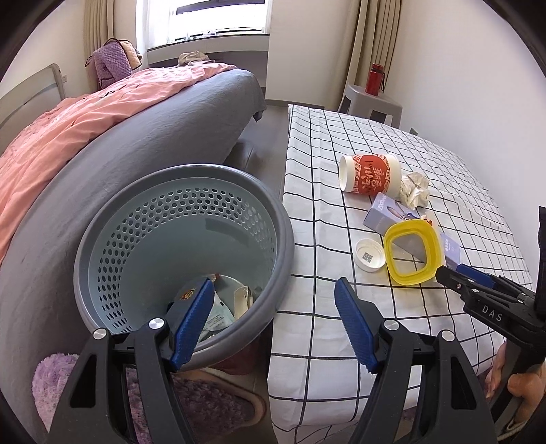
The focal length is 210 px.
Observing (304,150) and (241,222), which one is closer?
(241,222)

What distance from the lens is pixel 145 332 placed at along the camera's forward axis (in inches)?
2.52

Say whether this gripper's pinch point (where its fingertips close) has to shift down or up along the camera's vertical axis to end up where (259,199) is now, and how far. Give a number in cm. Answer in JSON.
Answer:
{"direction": "up", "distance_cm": 7.5}

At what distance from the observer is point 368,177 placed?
257mm

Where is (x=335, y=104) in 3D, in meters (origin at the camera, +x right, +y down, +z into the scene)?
(0.550, -1.141, 1.561)

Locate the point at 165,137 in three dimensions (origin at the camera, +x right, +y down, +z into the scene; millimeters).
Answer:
(-237, -208, 379)

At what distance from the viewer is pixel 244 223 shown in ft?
1.034

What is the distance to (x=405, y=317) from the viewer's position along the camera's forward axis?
0.179 meters

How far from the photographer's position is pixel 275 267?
0.182 metres

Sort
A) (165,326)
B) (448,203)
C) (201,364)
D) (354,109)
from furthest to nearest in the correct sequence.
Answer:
(354,109), (448,203), (201,364), (165,326)

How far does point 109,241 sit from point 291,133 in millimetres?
365

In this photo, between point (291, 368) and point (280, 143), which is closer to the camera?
point (291, 368)

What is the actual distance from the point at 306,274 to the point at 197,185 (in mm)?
207

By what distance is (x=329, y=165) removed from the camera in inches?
13.17

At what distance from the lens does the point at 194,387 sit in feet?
0.939

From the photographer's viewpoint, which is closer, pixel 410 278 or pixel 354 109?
pixel 410 278

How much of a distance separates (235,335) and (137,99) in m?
0.611

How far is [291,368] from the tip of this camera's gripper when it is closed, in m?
0.077

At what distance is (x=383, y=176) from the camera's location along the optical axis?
0.252 m

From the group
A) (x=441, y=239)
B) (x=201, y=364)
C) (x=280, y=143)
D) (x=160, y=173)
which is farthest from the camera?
(x=280, y=143)

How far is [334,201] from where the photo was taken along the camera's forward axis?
282 mm

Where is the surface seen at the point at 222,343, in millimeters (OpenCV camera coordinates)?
(-38, 81, 136)

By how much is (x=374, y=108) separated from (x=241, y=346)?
1114 mm

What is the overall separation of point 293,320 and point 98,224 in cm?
26.6

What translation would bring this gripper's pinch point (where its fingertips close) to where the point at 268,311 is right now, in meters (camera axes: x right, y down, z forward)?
(-0.004, 0.028, 0.030)

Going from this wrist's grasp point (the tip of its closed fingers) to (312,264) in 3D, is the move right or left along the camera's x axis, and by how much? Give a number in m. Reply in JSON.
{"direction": "right", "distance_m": 0.039}

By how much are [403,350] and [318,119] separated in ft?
1.819
